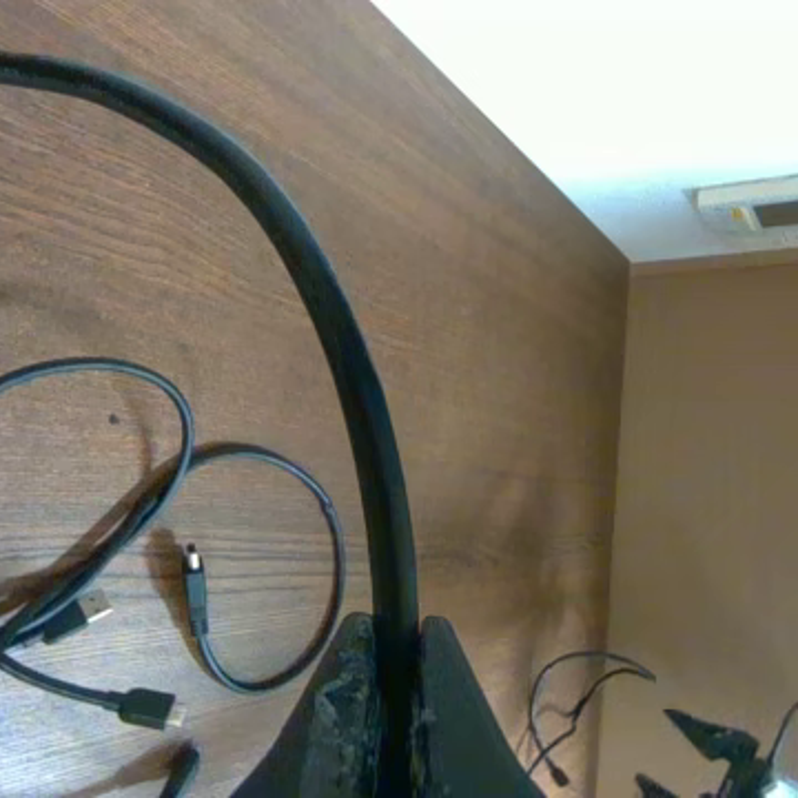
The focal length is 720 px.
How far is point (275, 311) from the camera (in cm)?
45.2
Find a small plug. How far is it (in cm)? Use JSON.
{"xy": [89, 608], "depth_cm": 34.7}
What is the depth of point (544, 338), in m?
0.801
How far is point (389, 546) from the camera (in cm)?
8.9
